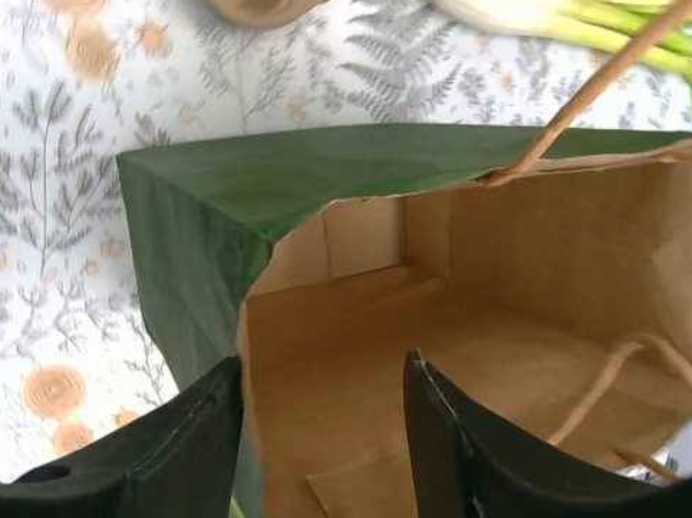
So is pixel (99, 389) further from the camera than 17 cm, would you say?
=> Yes.
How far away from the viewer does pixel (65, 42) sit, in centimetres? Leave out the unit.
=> 33.5
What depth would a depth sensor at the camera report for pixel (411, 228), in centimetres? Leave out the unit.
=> 43.7
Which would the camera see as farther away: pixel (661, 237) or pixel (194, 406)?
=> pixel (661, 237)
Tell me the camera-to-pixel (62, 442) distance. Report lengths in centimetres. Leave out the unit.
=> 38.1
